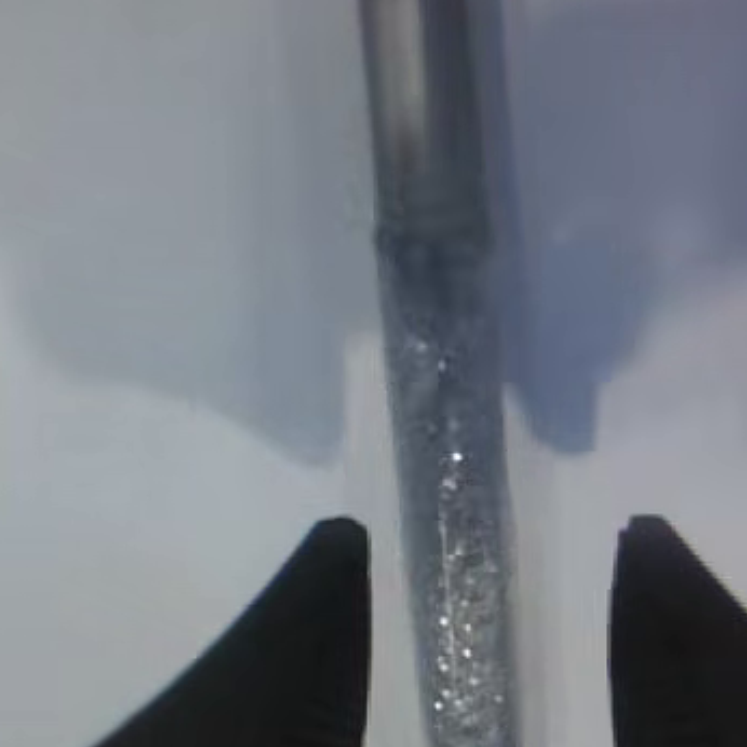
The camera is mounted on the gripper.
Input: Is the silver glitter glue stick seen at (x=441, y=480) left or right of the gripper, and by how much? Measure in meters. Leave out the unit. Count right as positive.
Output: -0.007
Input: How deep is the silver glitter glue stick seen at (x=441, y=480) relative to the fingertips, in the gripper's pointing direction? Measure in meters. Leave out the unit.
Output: 0.020
